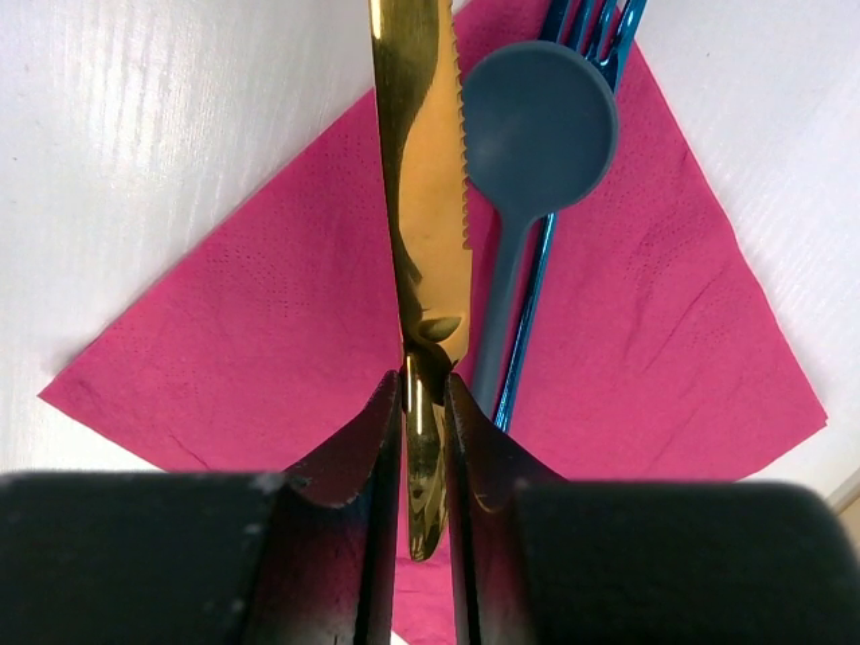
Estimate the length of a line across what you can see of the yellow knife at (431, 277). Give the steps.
Physical size ~ 1.9 cm
Endpoints: (395, 280), (470, 274)
Size in pixels = sqrt((470 - 395)**2 + (280 - 274)**2) = 75 px
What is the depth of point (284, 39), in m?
0.127
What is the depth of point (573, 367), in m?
0.179
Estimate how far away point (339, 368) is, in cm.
17.3
